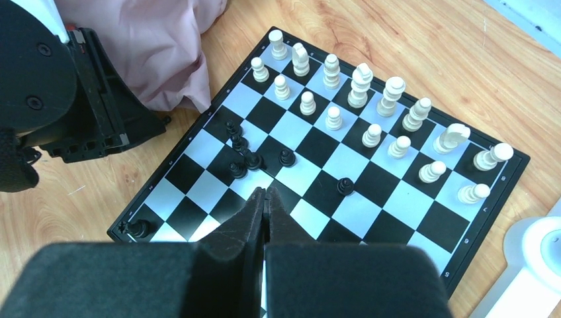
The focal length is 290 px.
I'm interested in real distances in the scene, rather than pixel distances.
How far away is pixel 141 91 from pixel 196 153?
3.34 inches

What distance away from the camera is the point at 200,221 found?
270 millimetres

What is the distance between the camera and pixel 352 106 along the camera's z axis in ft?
0.915

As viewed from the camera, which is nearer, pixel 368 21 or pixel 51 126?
pixel 51 126

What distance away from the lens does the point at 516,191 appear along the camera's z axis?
25.0cm

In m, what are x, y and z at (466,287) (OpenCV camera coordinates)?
(0.157, 0.108, 0.235)

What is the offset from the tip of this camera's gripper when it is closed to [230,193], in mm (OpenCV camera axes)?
(-40, 15, 125)

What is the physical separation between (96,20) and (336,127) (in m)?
0.225

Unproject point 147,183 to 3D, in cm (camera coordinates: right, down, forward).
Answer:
(-13.5, 2.7, 29.2)

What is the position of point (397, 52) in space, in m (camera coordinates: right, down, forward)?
(0.131, -0.115, 0.308)

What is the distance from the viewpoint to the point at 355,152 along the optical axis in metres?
0.266

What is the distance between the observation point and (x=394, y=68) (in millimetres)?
303

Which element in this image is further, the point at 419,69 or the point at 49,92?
the point at 419,69

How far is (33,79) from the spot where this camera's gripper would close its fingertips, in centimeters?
11.5

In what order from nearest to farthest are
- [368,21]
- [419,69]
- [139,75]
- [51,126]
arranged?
[51,126] → [139,75] → [419,69] → [368,21]

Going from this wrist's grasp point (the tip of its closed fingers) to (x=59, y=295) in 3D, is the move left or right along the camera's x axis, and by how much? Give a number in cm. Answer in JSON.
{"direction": "left", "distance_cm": 1.7}

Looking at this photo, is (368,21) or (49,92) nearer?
(49,92)

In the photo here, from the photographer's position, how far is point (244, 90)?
12.02 inches

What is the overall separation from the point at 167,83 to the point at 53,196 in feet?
0.618

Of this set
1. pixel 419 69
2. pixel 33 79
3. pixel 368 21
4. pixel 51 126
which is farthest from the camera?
pixel 368 21

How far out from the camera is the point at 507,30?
0.297 m

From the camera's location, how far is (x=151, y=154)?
1.048ft

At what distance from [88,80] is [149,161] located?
128 mm

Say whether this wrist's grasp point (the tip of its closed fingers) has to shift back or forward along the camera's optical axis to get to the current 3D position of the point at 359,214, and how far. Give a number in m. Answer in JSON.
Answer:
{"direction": "forward", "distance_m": 0.101}

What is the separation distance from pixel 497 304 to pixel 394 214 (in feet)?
0.314

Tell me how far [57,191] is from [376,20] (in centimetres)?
41.6

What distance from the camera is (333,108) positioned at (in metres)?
0.253
